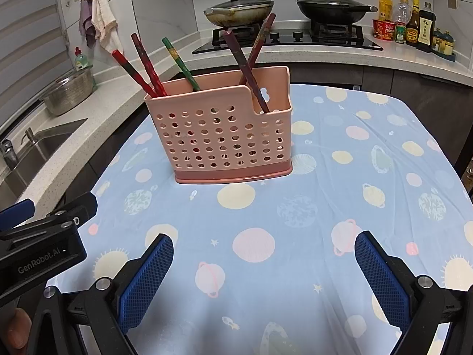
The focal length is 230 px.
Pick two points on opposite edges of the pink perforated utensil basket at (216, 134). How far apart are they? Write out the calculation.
Real size ≈ 16.0 cm
Edges: (215, 72), (227, 183)
Apparent size = √((227 − 215)² + (183 − 72)²) = 112 px
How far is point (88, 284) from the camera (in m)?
0.205
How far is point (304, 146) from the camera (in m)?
0.379
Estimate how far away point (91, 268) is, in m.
0.223
